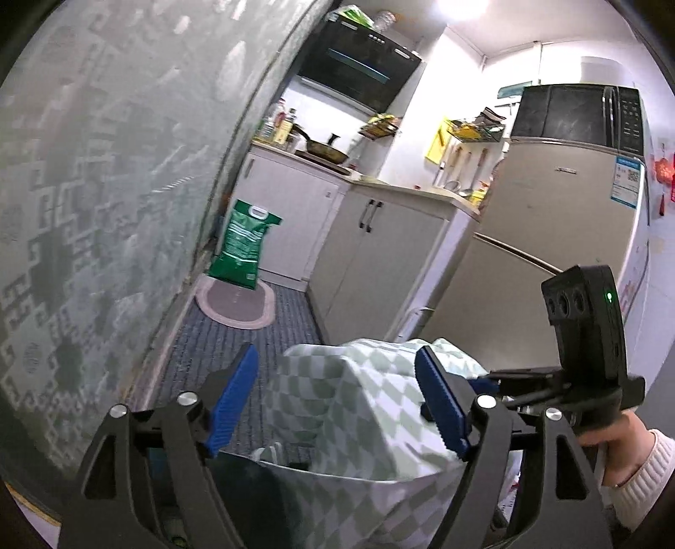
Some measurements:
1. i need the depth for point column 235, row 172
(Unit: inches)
approx. 49.4 inches
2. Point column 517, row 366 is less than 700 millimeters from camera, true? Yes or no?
yes
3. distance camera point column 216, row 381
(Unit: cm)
approx. 8.5 centimeters
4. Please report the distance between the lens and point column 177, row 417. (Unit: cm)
approx. 6.3 centimeters
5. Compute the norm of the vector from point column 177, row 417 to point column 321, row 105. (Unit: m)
approx. 1.965 meters
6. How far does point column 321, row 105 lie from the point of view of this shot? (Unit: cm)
approx. 154.6 centimeters
